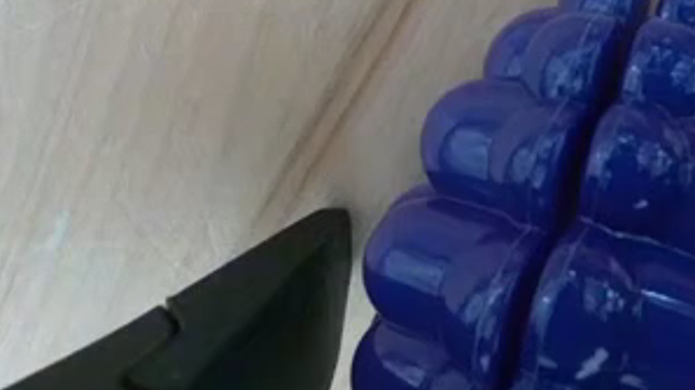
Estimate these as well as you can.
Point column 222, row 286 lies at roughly 83 mm from the camera.
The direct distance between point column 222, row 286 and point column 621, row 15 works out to 51 mm.
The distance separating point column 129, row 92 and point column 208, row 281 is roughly 35 mm.
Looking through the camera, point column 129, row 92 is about 106 mm away.
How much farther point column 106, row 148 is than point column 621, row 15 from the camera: 33 mm.
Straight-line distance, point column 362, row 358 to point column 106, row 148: 49 mm.
